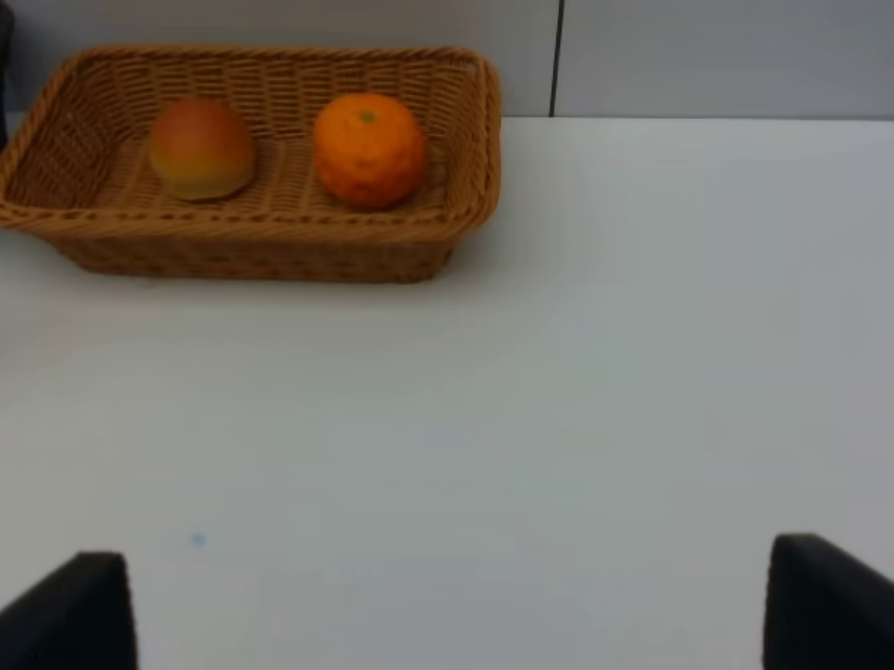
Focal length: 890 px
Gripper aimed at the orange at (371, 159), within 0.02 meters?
no
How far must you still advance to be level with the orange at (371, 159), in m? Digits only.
0.445
